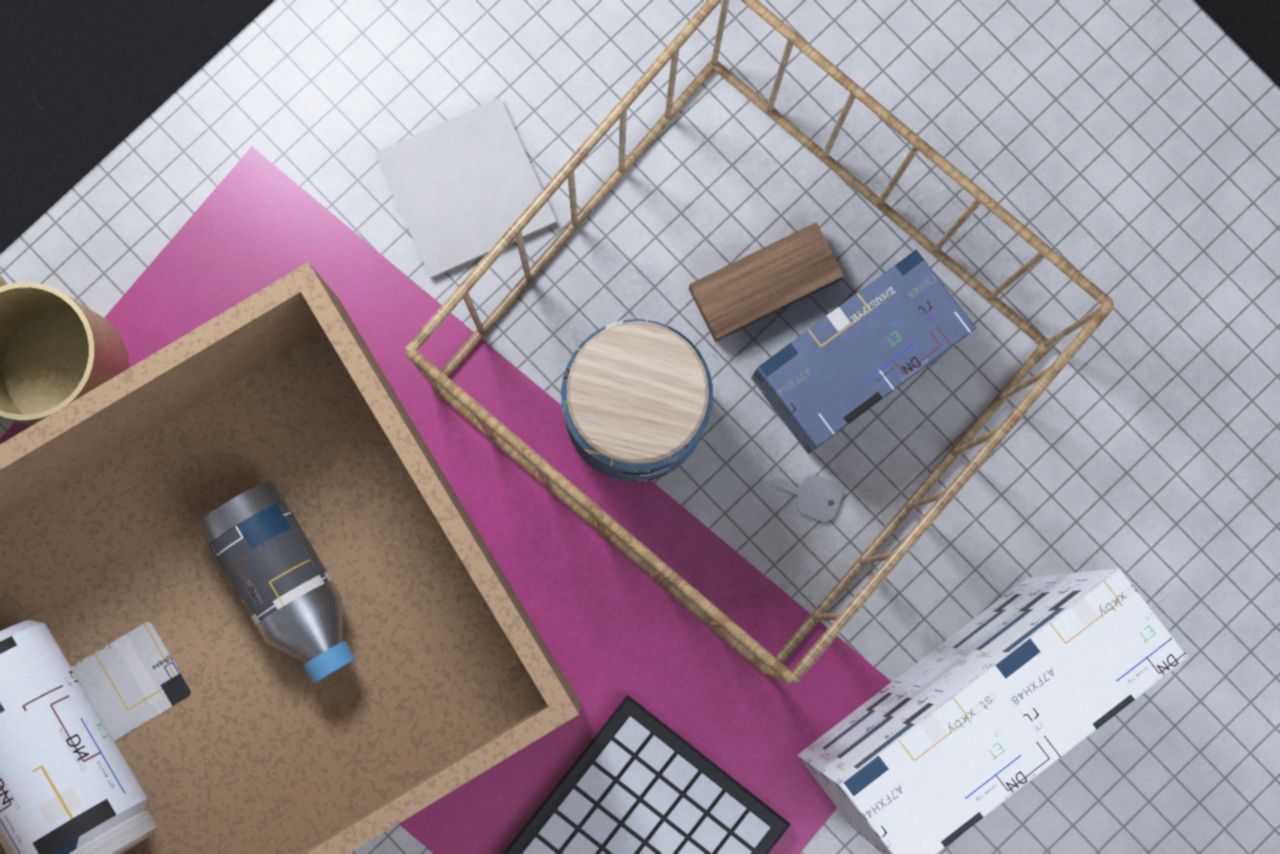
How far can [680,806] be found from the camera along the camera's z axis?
5.277 feet

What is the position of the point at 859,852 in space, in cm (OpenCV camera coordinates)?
(13.8, 26.7, 162.5)

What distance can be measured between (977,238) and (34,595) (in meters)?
0.639

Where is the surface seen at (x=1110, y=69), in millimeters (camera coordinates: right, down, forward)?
(303, -230, 1664)

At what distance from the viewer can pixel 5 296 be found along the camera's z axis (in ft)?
5.074

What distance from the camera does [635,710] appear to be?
161.6cm

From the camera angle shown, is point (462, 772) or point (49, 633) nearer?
point (462, 772)

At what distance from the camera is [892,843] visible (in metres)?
1.329

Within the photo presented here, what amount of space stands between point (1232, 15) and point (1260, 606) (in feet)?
2.654

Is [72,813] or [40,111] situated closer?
[72,813]

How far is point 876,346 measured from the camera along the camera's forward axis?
157.6 centimetres

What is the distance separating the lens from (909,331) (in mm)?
1577

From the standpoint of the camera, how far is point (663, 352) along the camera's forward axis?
149.4 centimetres

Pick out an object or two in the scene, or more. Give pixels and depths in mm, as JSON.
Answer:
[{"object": "bottle", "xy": [279, 578], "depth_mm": 1576}, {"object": "block", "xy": [765, 281], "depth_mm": 1626}]

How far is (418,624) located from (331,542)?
76 mm

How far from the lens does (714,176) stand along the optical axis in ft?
5.433

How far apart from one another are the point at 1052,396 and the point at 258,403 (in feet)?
1.656

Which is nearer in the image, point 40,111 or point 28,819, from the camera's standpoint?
point 28,819
